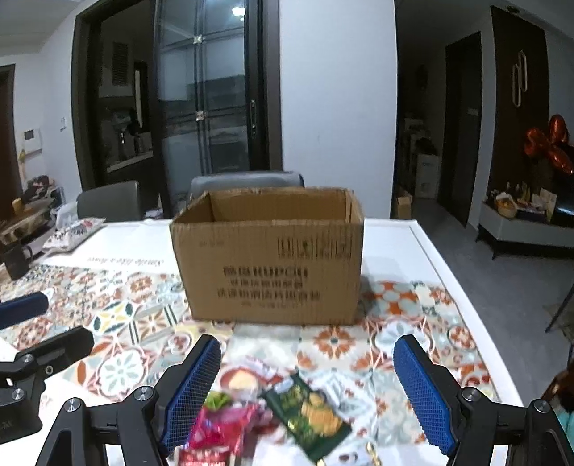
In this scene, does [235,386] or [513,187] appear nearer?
[235,386]

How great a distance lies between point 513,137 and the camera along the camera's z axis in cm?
169.0

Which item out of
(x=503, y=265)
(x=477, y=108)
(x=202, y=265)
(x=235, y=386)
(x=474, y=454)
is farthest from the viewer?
(x=477, y=108)

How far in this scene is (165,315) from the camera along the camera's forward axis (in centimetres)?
39.3

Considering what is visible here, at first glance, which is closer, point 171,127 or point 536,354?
point 536,354

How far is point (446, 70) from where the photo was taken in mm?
2587

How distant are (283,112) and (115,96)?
6.803 feet

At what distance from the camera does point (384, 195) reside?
4.728 feet

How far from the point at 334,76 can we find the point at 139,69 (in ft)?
10.408

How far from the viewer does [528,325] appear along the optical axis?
1.106m

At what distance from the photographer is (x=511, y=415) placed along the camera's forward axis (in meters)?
0.049

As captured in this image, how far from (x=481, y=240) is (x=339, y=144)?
1.812 meters

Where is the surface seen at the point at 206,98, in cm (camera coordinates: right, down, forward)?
(-48.4, -81.1, 145.9)

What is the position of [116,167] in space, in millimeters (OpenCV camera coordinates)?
(-1495, -603, 2035)

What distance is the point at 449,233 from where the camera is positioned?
230.7 centimetres

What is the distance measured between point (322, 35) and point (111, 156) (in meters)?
2.509

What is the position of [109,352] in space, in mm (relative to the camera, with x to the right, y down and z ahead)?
(-265, 164, 313)

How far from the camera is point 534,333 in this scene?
40.81 inches

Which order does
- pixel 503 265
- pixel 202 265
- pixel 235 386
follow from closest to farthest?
pixel 235 386
pixel 202 265
pixel 503 265

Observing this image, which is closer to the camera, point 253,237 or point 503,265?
point 253,237

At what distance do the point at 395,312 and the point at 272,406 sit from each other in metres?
0.234

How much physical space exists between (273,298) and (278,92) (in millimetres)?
1257

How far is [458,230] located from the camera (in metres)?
2.357
